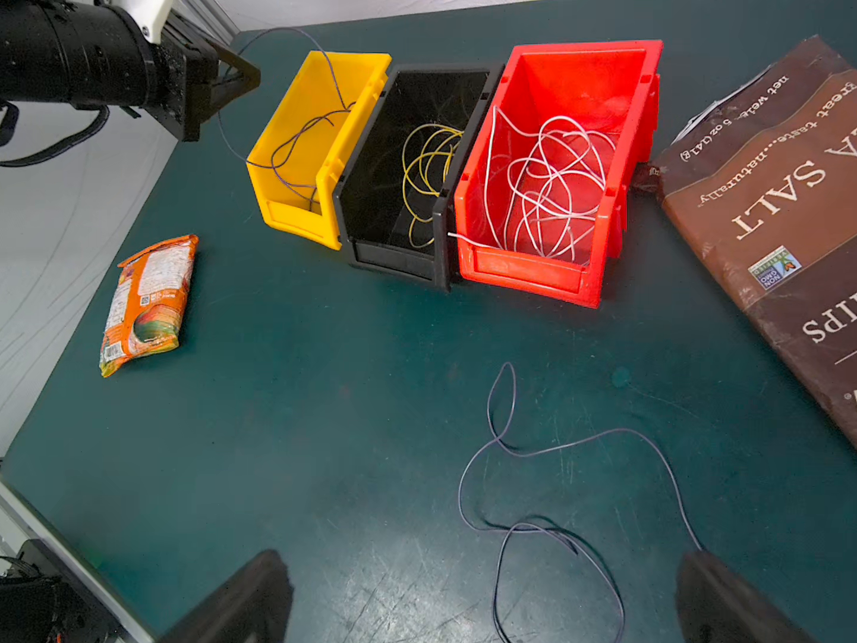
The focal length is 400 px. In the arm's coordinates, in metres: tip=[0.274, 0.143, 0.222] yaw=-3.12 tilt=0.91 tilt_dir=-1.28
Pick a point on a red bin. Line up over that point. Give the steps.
Red bin: at (591, 82)
Going straight down, the gripper lands at: (577, 547)
Error right in the image ≈ 0.049 m
Error up in the image ≈ 0.338 m
Image right, in the arm's axes = (cos(yaw), sin(yaw)) = (cos(-3.12), sin(-3.12)) = (-1.000, -0.022)
Image up, in the arm's axes = (-sin(yaw), cos(yaw)) = (0.022, -1.000)
Move = error right × image right + error up × image up = 0.049 × (-1.000, -0.022) + 0.338 × (0.022, -1.000) = (-0.042, -0.339) m
New position = tip + move = (0.274, 0.143) + (-0.042, -0.339) = (0.232, -0.196) m
Distance to move = √((-0.042)² + (-0.339)²) = 0.342 m
Lined up already (within 0.02 m)? 0.342 ≥ 0.02, so no
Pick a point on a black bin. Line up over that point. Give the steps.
Black bin: at (429, 93)
Going straight down, the gripper lands at: (577, 547)
Error right in the image ≈ -0.104 m
Error up in the image ≈ 0.386 m
Image right, in the arm's axes = (cos(yaw), sin(yaw)) = (cos(-3.12), sin(-3.12)) = (-1.000, -0.022)
Image up, in the arm's axes = (-sin(yaw), cos(yaw)) = (0.022, -1.000)
Move = error right × image right + error up × image up = -0.104 × (-1.000, -0.022) + 0.386 × (0.022, -1.000) = (0.112, -0.384) m
New position = tip + move = (0.274, 0.143) + (0.112, -0.384) = (0.386, -0.241) m
Distance to move = √(0.112² + (-0.384)²) = 0.400 m
Lined up already (within 0.02 m)? 0.400 ≥ 0.02, so no
